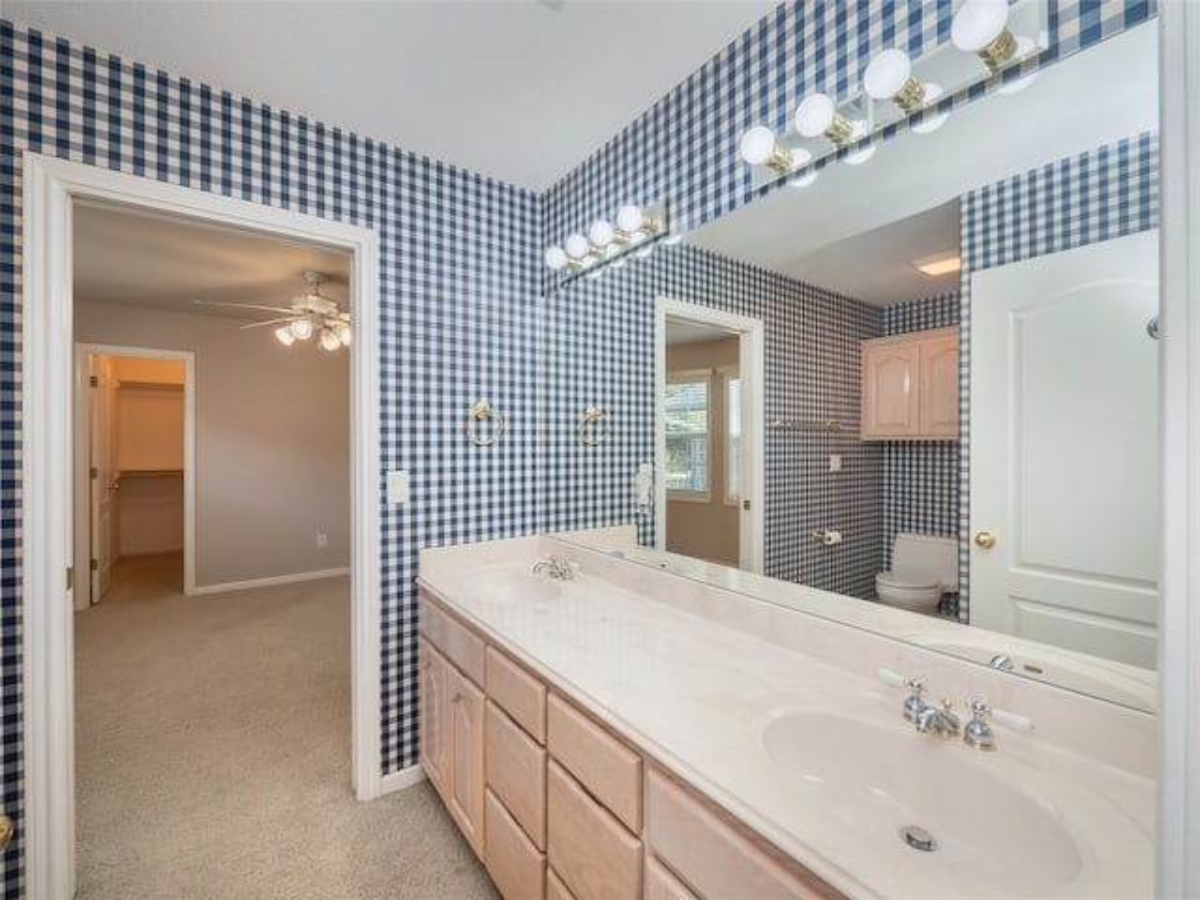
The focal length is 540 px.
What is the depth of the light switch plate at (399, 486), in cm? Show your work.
Endpoints: (398, 470), (398, 505)
True size ≈ 13.3 cm
Size in the image = 505 - 470 = 35 px
Distance from the camera = focal length * true size / size in the image = 540 * 13.3 / 35 = 205.2 cm
